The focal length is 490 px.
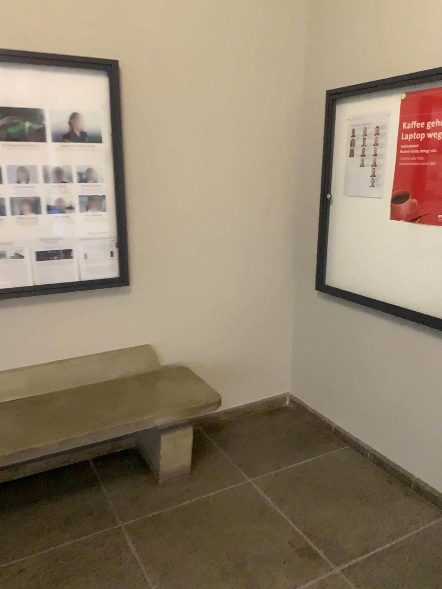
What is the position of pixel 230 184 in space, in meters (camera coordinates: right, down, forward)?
(0.06, -0.61, 2.89)

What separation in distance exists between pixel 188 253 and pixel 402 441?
154 centimetres

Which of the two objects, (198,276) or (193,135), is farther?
(198,276)

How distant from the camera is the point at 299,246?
3.17 m

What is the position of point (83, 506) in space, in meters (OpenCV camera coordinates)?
(-0.66, 1.05, 2.36)

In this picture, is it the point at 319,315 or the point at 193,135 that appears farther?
the point at 319,315

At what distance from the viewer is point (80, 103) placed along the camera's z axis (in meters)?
2.40

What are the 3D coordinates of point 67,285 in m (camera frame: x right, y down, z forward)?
(-0.79, -0.01, 2.54)

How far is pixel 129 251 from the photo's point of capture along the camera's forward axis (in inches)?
104

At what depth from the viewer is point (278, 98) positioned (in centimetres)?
291

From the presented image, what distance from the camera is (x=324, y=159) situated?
9.26 feet

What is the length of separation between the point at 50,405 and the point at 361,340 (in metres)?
1.68

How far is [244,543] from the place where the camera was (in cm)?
213

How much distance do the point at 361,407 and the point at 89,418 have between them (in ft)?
4.94

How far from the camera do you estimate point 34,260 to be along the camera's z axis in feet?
8.04

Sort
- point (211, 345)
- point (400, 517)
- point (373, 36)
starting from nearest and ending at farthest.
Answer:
1. point (400, 517)
2. point (373, 36)
3. point (211, 345)

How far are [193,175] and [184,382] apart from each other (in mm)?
1156

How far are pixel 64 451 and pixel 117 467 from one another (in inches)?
19.6

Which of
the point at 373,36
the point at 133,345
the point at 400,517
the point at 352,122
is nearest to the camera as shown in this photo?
the point at 400,517

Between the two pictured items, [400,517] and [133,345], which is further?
[133,345]

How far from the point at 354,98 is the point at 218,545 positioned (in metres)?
2.28

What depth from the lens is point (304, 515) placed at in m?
2.29

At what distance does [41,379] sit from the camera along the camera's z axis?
2.55 metres
